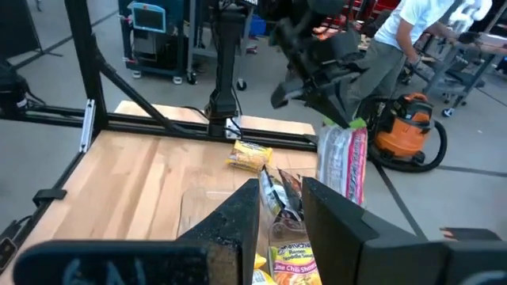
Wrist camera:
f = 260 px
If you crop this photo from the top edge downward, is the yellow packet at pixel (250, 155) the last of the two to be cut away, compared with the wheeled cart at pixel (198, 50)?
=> yes
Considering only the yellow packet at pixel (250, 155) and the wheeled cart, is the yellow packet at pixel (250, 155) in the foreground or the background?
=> the foreground
